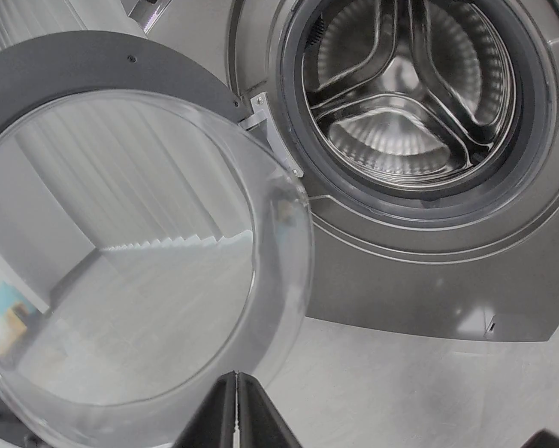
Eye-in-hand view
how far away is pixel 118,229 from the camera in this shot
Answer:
182.0 cm
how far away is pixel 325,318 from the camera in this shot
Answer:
55.7 cm
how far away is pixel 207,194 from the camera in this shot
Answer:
107.0 cm
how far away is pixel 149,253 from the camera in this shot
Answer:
163.9 cm
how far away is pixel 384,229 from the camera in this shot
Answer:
33.4 cm
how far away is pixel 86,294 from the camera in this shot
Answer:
152.2 cm
